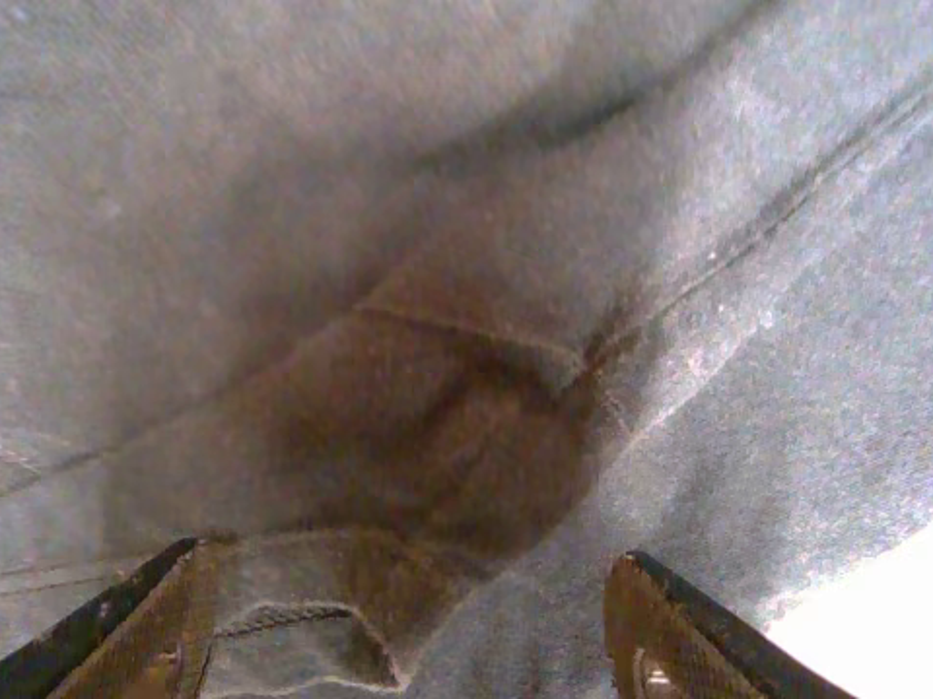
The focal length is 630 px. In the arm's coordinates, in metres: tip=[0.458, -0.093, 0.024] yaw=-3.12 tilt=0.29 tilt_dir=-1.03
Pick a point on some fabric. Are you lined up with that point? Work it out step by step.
Fabric: at (459, 294)
Spot straight below the gripper: (431, 497)
Error right in the image ≈ 0.005 m
Error up in the image ≈ 0.039 m
Image right, in the arm's axes = (cos(yaw), sin(yaw)) = (cos(-3.12), sin(-3.12)) = (-1.000, -0.022)
Image up, in the arm's axes = (-sin(yaw), cos(yaw)) = (0.022, -1.000)
Move = error right * image right + error up * image up = 0.005 * (-1.000, -0.022) + 0.039 * (0.022, -1.000) = (-0.004, -0.039) m
New position = tip + move = (0.458, -0.093) + (-0.004, -0.039) = (0.454, -0.132) m
Distance to move = sqrt((-0.004)^2 + (-0.039)^2) = 0.039 m
Lined up (within 0.02 m)? 0.039 >= 0.02, so no
